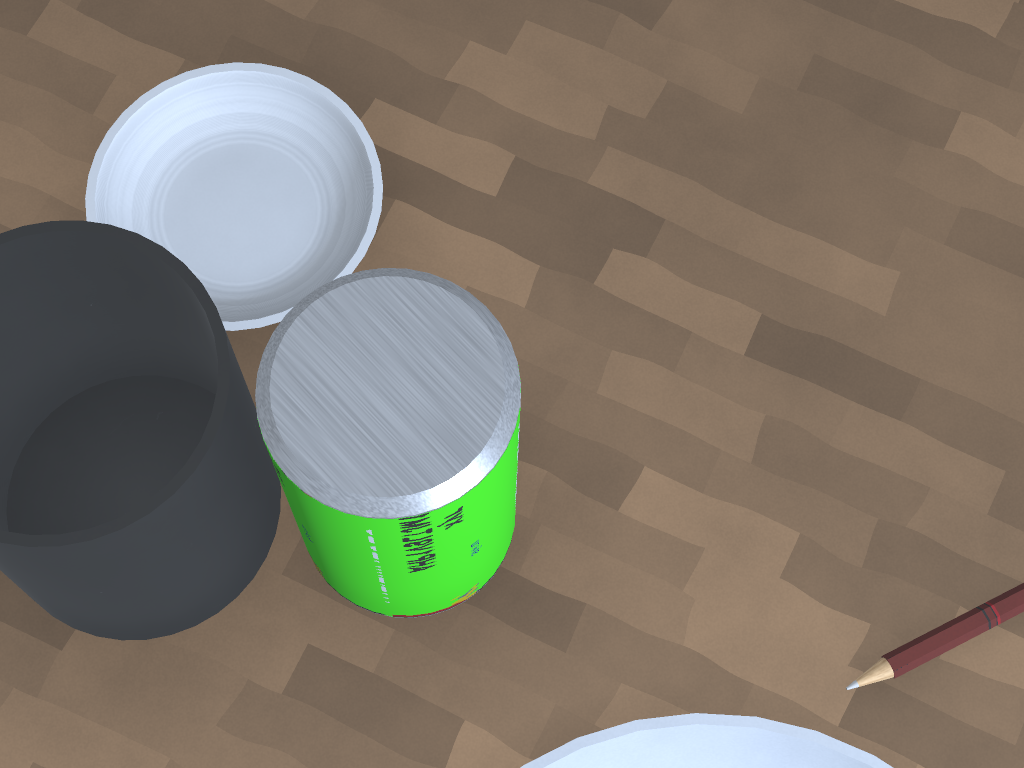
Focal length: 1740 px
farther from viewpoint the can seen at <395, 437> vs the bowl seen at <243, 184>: The bowl.
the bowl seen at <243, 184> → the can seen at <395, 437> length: 18 centimetres.
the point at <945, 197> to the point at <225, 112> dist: 24 centimetres.
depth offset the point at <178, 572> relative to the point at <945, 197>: -11 centimetres.
